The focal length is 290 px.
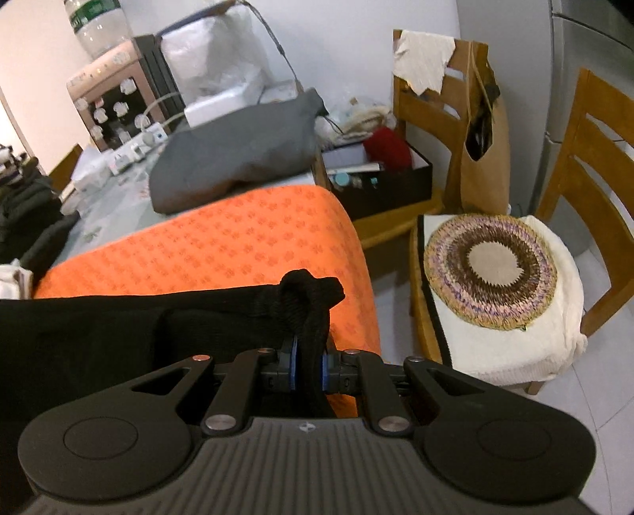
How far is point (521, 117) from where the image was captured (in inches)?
26.35

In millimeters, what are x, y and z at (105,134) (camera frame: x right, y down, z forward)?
(-644, -414, 698)

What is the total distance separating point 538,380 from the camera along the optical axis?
0.51 metres

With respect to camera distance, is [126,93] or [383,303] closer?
[126,93]

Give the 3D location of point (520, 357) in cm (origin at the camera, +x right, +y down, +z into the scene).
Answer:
(42.2, 18.4, 46.1)

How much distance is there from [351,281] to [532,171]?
88.0cm

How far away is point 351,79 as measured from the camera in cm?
89.1

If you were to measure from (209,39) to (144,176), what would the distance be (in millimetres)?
341

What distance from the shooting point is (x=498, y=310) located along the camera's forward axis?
52.7 cm

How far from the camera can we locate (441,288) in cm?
59.8

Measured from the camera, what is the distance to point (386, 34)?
76.9cm

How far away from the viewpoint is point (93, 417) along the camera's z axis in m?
0.05

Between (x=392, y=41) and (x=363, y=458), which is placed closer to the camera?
(x=363, y=458)

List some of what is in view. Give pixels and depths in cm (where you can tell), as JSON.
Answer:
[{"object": "black garment", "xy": [119, 329]}, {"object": "orange mat", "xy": [221, 245], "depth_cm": 32.1}]

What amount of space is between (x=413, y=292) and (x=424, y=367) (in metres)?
0.60

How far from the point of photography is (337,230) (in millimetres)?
310

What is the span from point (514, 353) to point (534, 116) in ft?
2.29

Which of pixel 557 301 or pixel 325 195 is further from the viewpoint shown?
pixel 557 301
